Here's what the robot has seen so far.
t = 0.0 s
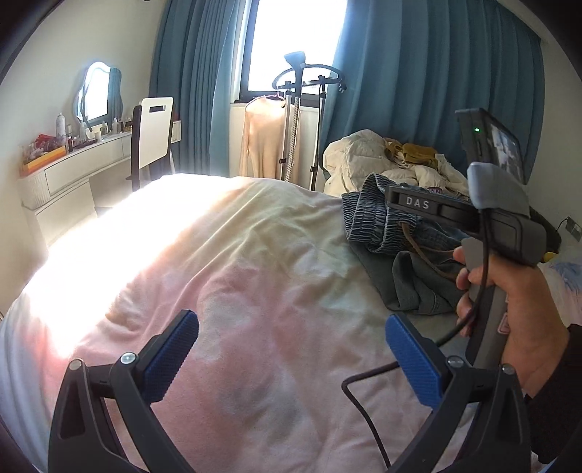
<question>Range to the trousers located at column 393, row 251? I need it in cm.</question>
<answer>~30 cm</answer>
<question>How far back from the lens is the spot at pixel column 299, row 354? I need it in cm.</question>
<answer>~21 cm</answer>
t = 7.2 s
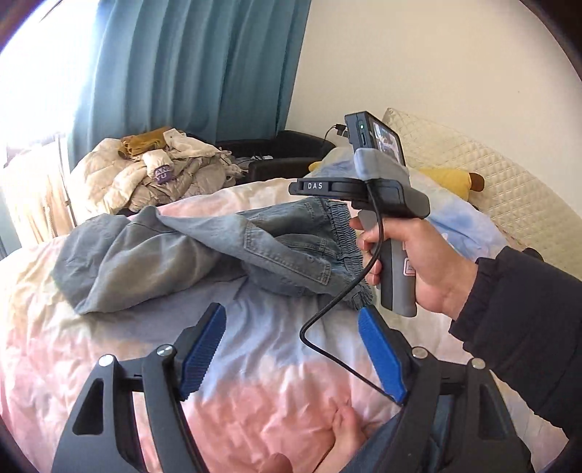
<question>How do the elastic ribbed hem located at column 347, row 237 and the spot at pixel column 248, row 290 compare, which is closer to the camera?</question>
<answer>the spot at pixel column 248, row 290</answer>
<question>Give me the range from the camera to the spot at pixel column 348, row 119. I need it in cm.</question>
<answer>~21 cm</answer>
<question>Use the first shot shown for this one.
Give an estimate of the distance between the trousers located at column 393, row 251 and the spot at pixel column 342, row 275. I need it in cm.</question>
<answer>~8 cm</answer>
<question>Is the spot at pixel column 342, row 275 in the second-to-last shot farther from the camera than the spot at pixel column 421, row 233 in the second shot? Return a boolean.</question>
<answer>true</answer>
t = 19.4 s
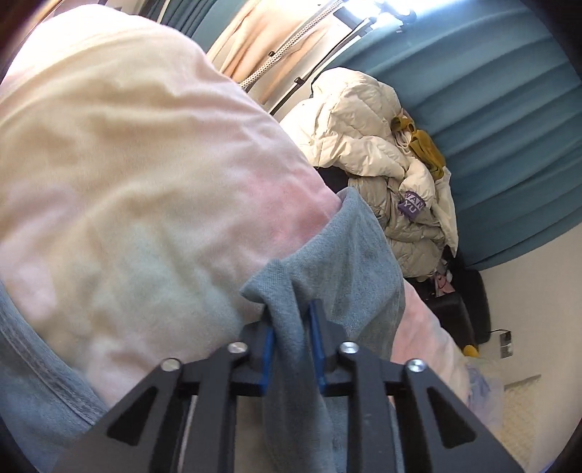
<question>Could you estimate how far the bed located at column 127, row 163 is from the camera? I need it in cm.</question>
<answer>~10 cm</answer>
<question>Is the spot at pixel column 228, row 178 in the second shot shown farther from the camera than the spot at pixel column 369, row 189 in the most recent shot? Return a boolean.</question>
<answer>true</answer>
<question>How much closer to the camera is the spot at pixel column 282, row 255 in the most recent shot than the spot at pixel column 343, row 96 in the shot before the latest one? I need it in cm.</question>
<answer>113 cm</answer>
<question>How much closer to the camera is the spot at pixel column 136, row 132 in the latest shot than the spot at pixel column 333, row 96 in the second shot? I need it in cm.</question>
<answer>124 cm</answer>
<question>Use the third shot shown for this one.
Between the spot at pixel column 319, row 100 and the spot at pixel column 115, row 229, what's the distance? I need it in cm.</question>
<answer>~68 cm</answer>
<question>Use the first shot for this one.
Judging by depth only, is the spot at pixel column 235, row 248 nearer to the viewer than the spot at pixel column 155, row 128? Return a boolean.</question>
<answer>true</answer>
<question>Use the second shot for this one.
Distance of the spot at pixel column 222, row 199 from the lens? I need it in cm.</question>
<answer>~63 cm</answer>
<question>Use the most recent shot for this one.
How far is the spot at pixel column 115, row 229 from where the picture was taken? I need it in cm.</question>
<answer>~10 cm</answer>
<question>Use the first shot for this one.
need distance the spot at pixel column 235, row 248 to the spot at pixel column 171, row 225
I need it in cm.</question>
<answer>~13 cm</answer>
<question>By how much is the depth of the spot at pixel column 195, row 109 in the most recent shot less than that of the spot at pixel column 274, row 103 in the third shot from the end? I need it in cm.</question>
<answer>86 cm</answer>
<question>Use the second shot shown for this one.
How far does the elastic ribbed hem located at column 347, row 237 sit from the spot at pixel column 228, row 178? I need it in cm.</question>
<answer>~90 cm</answer>
